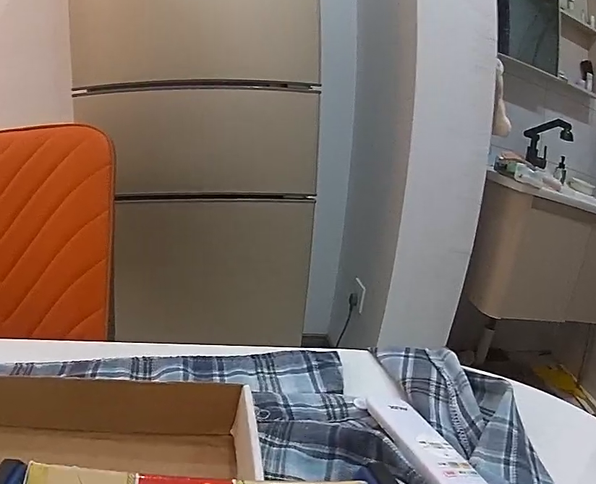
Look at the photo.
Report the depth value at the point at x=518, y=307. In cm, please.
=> 129.6 cm
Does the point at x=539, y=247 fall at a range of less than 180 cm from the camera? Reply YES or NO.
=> YES
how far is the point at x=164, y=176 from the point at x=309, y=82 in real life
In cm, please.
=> 37.2 cm
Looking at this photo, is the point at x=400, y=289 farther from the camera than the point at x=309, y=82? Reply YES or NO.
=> YES
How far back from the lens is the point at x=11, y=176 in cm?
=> 48.2 cm
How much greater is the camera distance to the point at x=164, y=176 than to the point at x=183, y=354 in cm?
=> 57.2 cm
